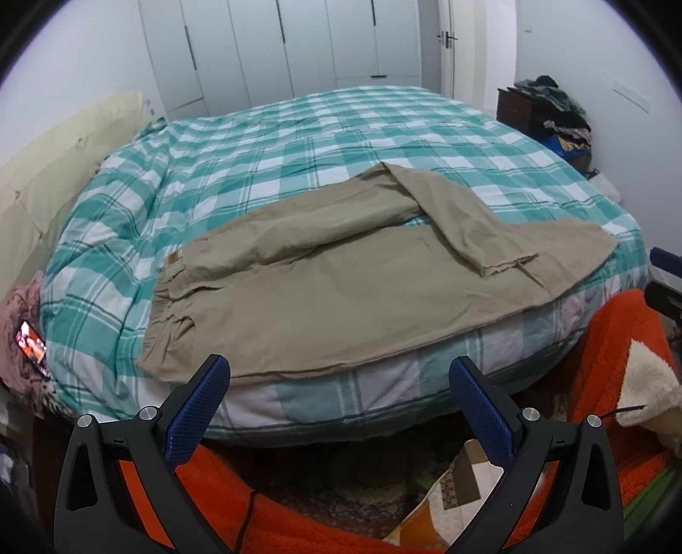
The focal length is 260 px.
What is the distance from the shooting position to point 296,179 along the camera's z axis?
24.82 inches

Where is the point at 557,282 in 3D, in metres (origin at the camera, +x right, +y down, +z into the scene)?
(0.346, 0.001, 0.307)

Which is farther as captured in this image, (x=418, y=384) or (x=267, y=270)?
(x=267, y=270)

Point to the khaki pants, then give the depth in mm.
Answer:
[324,281], 400 mm

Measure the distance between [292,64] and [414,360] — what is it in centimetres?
241.4

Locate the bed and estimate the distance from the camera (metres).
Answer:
(298,141), 0.829 metres

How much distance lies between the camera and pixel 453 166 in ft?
1.986

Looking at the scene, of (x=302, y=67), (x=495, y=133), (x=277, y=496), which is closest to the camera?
(x=277, y=496)

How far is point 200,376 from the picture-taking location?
8.6cm

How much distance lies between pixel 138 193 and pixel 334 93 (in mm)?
1320

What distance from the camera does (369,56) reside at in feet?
5.476

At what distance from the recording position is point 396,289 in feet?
1.188

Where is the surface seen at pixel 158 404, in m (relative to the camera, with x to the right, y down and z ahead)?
(-0.271, 0.186, 0.299)

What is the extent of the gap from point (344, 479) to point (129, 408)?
0.555 meters

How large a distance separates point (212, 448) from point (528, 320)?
0.513 meters

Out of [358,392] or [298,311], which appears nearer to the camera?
[358,392]

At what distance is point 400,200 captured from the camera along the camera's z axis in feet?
1.617

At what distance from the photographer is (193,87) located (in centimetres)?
157.5

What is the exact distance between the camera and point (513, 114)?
1386mm
